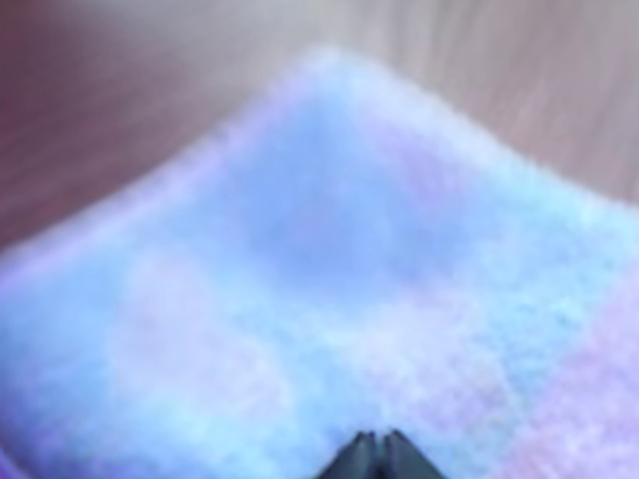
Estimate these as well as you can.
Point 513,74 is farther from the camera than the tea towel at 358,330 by 81 millimeters.
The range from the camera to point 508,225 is 170 millimeters.
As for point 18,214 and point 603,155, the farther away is point 603,155.
